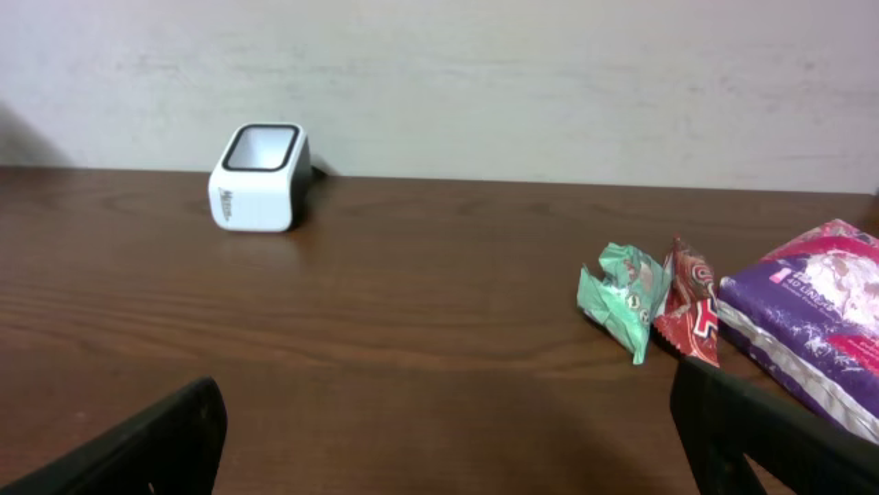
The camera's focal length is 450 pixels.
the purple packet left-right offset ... right: 24.3 cm
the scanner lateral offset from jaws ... left: 18.8 cm
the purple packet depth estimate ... 28.4 cm
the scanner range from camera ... 46.7 cm
